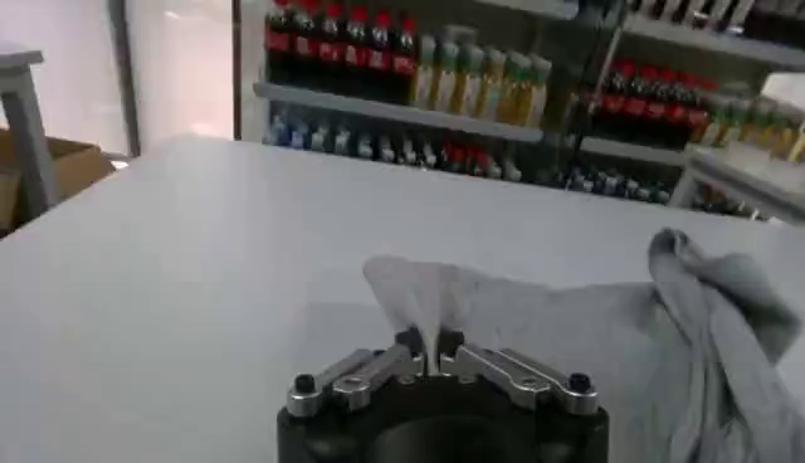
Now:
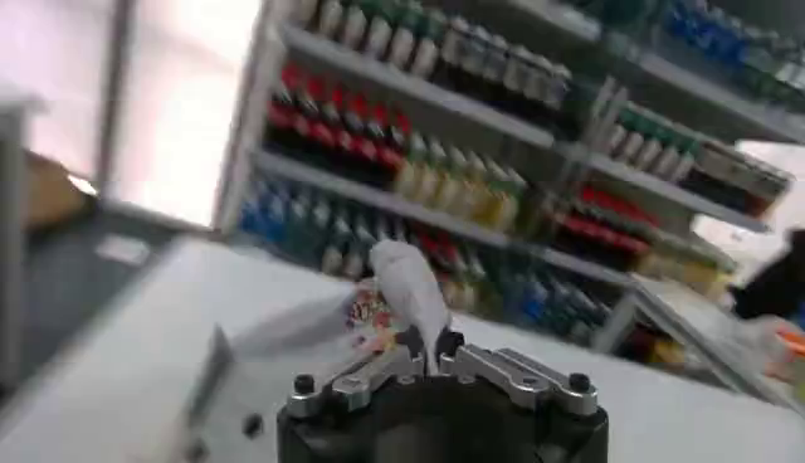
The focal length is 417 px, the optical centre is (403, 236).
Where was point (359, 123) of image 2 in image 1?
[362, 34]
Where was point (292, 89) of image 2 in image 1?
[287, 10]
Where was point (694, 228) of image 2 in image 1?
[762, 88]
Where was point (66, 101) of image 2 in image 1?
[86, 82]
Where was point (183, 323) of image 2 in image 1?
[175, 195]
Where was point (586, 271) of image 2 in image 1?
[635, 154]
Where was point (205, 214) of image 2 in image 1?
hidden
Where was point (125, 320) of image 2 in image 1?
[114, 195]
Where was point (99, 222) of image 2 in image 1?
hidden
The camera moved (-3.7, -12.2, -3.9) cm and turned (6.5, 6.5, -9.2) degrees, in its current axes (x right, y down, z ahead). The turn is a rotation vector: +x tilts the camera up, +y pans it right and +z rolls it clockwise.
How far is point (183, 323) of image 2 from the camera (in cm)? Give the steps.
Same point in image 1: (175, 195)
Lens distortion: small
Without the rotation = (175, 195) rotated by (-6.5, -6.5, 9.2) degrees = (119, 199)
Shift in y = 199 - 323 = -124 px
Pixels from centre = 199 - 236 = -37 px
Depth = (focal length · move down - pixels from centre · move ahead) / shift = (417 · (-12.2) - (-37) · (-3.9)) / (-124) = (-5087.4 - 144.3) / (-124) = -5231.7 / (-124) = 42.2 cm
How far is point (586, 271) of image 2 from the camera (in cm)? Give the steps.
Same point in image 1: (635, 154)
Lens distortion: small
Without the rotation = (635, 154) rotated by (-6.5, -6.5, 9.2) degrees = (580, 237)
Shift in y = 237 - 271 = -34 px
Pixels from centre = 237 - 236 = 1 px
Depth = (focal length · move down - pixels from centre · move ahead) / shift = (417 · (-12.2) - 1 · (-3.9)) / (-34) = (-5087.4 - (-3.9)) / (-34) = -5083.5 / (-34) = 149.5 cm
